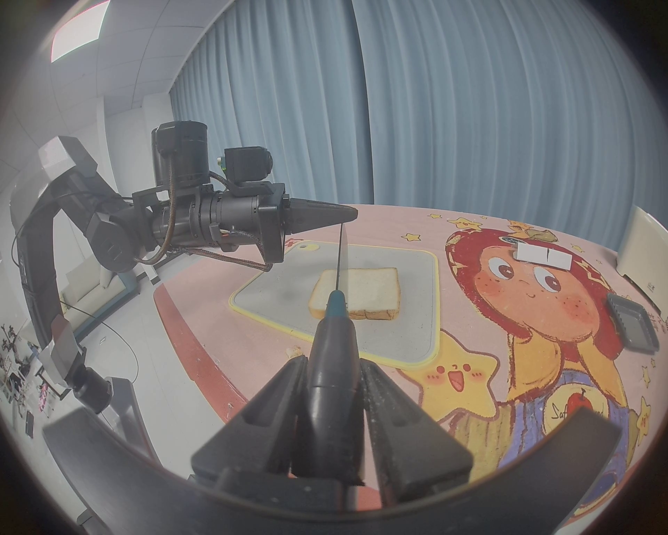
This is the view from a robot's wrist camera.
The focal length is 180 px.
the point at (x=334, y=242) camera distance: 0.339 m
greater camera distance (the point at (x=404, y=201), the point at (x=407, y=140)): the point at (x=404, y=201)
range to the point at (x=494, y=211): 0.696 m
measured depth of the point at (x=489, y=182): 0.650 m
